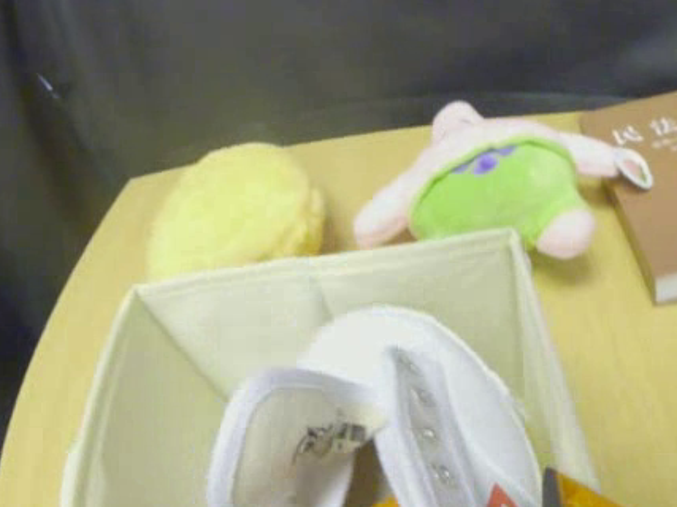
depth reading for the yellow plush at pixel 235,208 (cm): 42.3
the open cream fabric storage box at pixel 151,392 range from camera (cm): 24.7
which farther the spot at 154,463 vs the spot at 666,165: spot at 666,165
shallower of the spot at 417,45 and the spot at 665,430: spot at 665,430
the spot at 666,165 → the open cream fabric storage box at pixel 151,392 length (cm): 47.2
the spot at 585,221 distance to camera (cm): 33.7
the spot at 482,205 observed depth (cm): 35.5
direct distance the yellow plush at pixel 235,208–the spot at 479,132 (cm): 20.7
